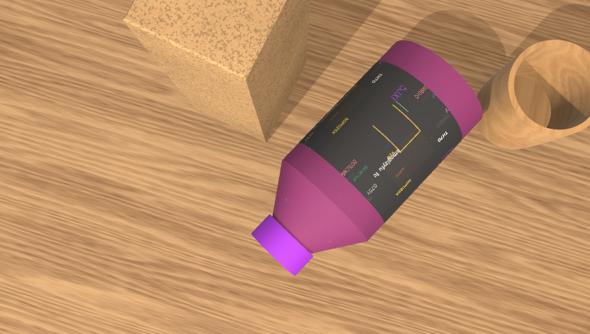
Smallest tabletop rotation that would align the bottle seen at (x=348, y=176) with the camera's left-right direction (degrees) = 46
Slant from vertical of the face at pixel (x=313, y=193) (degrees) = 53
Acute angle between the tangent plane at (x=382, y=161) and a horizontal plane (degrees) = 14
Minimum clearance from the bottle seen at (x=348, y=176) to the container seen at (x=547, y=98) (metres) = 0.008
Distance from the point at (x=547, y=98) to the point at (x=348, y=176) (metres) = 0.134
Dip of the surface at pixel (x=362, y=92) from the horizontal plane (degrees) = 50
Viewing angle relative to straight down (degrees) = 6
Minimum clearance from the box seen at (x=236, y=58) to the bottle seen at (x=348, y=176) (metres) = 0.016
